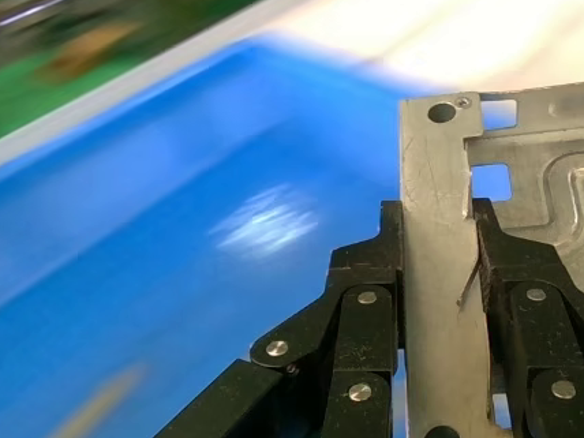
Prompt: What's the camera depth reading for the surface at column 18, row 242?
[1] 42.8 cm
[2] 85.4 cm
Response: 1

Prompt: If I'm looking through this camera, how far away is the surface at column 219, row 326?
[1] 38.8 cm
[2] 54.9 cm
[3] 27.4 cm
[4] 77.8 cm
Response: 1

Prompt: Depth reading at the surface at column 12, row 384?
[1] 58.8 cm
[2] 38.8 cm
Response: 2

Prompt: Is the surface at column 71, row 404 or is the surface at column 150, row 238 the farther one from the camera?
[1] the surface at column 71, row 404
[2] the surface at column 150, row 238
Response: 2

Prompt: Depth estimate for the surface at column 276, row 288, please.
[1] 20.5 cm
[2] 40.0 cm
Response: 2

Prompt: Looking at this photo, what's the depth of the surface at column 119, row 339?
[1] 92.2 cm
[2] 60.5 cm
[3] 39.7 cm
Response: 3

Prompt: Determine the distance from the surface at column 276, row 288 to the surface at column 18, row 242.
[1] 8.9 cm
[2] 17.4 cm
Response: 2

